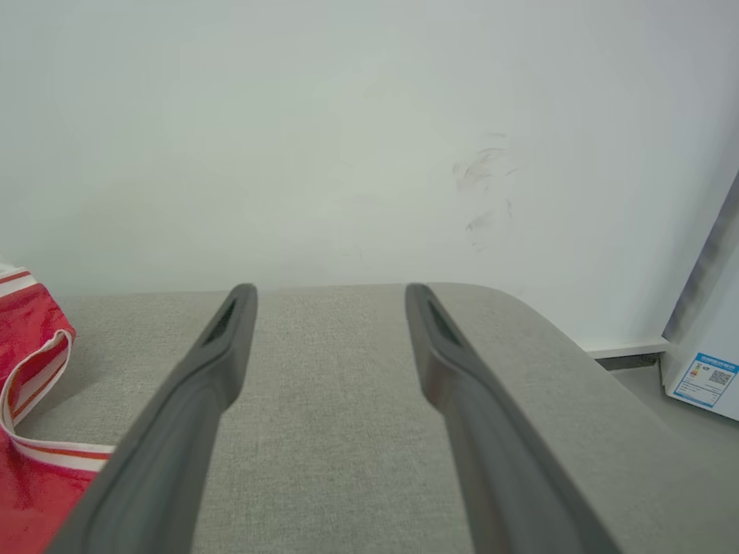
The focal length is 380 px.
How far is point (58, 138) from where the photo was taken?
45.5 cm

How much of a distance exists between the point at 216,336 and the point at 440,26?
578 mm

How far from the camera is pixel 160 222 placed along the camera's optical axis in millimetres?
536

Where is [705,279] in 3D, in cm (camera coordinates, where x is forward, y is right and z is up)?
(83.8, 70.1, -0.5)

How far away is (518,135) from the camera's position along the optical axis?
61.9 centimetres

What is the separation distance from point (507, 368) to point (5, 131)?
0.67 metres

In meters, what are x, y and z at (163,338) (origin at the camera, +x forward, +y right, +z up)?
(0.331, -0.191, -0.057)

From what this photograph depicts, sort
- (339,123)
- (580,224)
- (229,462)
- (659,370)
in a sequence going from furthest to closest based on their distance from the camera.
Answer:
(659,370)
(580,224)
(339,123)
(229,462)

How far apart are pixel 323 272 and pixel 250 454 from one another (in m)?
0.42

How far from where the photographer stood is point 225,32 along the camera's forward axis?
1.498 feet

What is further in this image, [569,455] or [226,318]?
[569,455]

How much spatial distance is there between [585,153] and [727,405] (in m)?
0.62

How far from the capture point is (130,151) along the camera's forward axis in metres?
0.48

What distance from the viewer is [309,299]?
1.411ft

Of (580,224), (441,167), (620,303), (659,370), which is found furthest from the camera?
(659,370)

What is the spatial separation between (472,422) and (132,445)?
6.1 centimetres

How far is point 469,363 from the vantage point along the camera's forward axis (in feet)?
0.27

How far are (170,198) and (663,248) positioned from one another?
0.93 meters

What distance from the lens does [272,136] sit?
0.53m

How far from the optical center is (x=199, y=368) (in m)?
0.08

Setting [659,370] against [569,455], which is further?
[659,370]

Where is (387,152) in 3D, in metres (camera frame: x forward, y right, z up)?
(0.577, 0.027, 0.189)

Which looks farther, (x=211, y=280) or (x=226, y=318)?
(x=211, y=280)
